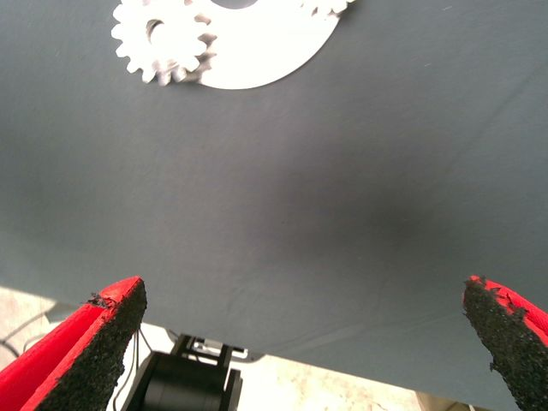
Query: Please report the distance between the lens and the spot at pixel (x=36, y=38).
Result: Around 21.2 centimetres.
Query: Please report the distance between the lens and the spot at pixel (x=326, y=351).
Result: Around 30.4 centimetres.
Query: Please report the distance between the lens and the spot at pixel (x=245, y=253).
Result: Around 26.8 centimetres.
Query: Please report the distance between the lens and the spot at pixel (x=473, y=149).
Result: Around 22.5 centimetres.
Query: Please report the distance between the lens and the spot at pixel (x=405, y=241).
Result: Around 25.5 centimetres.
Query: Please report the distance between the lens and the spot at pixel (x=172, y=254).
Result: Around 27.2 centimetres.
